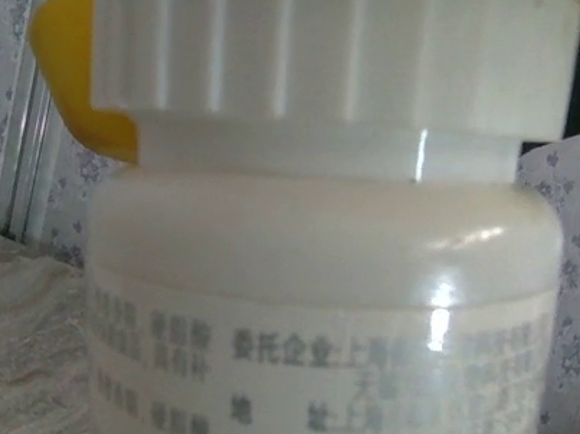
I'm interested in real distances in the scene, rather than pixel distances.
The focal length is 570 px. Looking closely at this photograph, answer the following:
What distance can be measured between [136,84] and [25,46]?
649 millimetres

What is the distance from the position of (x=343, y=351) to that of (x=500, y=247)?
1.6cm

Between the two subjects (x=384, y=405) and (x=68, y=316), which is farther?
(x=68, y=316)

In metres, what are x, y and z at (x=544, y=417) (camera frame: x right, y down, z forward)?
(0.283, 0.223, 0.611)

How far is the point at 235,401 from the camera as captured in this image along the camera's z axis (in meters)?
0.045

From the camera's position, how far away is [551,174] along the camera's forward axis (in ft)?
1.846

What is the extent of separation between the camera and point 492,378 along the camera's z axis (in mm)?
49

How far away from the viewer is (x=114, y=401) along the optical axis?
5.2cm

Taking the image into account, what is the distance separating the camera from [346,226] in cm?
4.5

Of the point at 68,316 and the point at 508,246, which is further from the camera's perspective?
the point at 68,316

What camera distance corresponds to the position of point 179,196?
4.8 cm

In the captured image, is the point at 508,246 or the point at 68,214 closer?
the point at 508,246

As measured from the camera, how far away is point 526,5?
4.7 centimetres

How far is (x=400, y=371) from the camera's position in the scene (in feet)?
0.147

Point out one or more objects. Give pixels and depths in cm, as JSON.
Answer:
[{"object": "white bottle", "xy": [317, 387], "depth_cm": 4.4}]

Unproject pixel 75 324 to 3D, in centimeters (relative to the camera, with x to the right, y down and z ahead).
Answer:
(-19.4, 9.7, 50.4)

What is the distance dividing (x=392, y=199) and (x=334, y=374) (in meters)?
0.015
